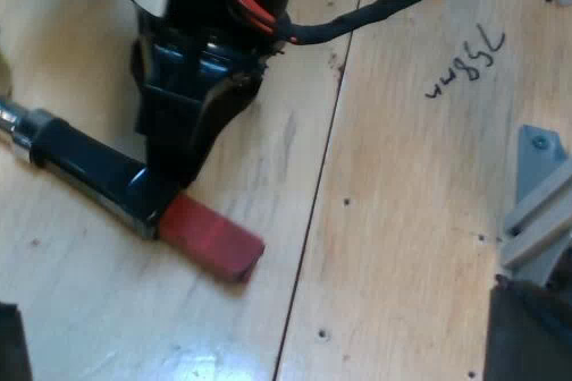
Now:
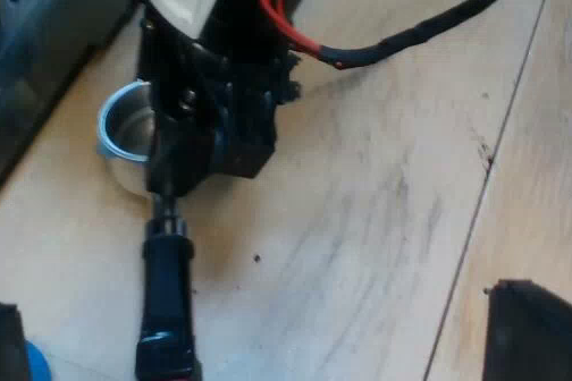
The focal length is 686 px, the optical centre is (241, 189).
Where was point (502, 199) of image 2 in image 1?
[355, 107]
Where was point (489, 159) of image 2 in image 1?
[340, 68]
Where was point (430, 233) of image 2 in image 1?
[286, 150]
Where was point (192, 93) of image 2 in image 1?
moved
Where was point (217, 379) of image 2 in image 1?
[71, 332]
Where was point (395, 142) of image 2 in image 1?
hidden
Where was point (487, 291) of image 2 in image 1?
[348, 202]
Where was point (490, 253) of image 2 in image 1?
[348, 163]
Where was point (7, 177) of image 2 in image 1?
out of view
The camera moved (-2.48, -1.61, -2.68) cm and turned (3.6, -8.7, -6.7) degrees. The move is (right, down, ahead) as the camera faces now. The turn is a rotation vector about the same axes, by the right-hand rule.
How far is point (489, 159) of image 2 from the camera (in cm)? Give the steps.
In image 1: (340, 68)
Lens distortion: small
Corrected for the turn = (340, 68) rotated by (-3.6, 8.7, 6.7) degrees = (460, 127)
Shift in y = 127 - 159 = -32 px
Pixels from centre = 127 - 189 = -62 px
Depth = (focal length * move down - pixels from centre * move ahead) / shift = (686 * (-1.61) - (-62) * (-2.68)) / (-32) = (-1104.46 - 166.16) / (-32) = -1270.62 / (-32) = 39.7 cm
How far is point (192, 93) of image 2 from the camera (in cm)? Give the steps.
In image 1: it moved, so can't triangulate
Estimated depth ≈ 27.8 cm
